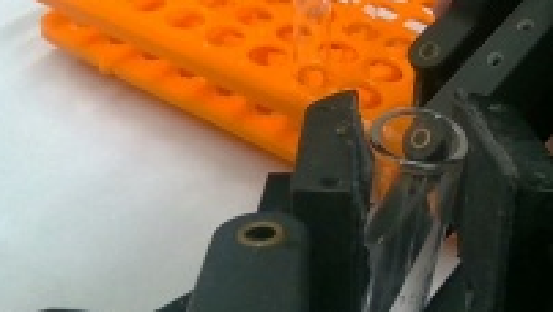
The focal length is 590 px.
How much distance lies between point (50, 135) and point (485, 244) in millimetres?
240

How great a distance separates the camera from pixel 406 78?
251mm

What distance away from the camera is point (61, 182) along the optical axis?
26.1 cm

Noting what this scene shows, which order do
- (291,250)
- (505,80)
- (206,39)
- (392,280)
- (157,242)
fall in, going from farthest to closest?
1. (206,39)
2. (157,242)
3. (505,80)
4. (392,280)
5. (291,250)

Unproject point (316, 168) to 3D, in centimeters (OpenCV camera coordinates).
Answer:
(0.6, 0.2, 8.3)

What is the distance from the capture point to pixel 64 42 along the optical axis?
0.302 metres

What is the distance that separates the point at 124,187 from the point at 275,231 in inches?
7.74

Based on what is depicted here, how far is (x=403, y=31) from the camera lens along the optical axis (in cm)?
27.8

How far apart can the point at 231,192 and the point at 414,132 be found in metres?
0.174

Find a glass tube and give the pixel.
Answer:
(409,217)

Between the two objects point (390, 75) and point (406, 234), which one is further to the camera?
point (390, 75)

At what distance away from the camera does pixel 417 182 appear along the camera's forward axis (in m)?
0.085

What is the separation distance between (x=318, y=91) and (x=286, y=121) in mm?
30

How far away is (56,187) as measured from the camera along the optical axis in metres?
0.259

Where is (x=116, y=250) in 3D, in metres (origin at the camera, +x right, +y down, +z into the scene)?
(-0.061, 0.036, 0.238)

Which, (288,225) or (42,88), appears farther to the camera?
(42,88)

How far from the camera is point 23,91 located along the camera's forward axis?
0.301m

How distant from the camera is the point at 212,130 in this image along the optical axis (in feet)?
0.953
